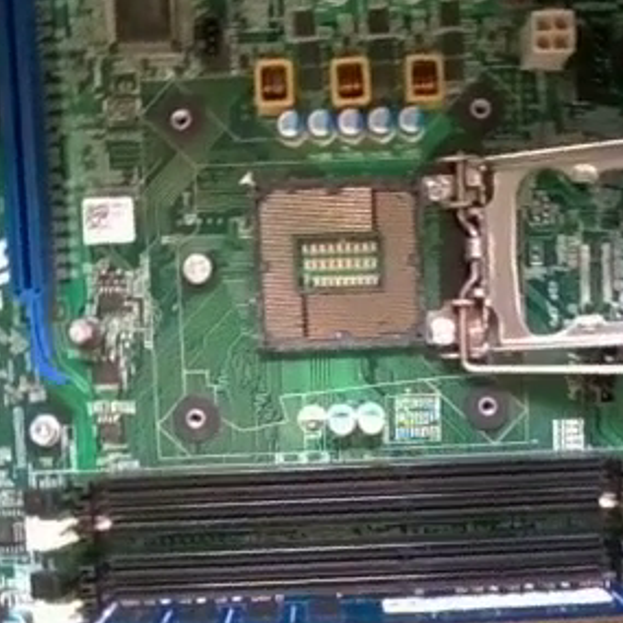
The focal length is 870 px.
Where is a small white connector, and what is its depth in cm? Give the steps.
Position in the image: (549, 31)
Opposite edges: (521, 39), (576, 39)
Span in pixels = 576 − 521 = 55 px
Physical span ≈ 1.3 cm
Distance from the camera = focal length × physical span / span in pixels = 870 × 1.3 / 55 = 20.6 cm
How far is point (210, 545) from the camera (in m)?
0.220
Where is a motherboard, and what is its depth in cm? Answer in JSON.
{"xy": [123, 418], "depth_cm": 22.2}
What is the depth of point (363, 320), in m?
0.218
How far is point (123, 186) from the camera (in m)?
0.216
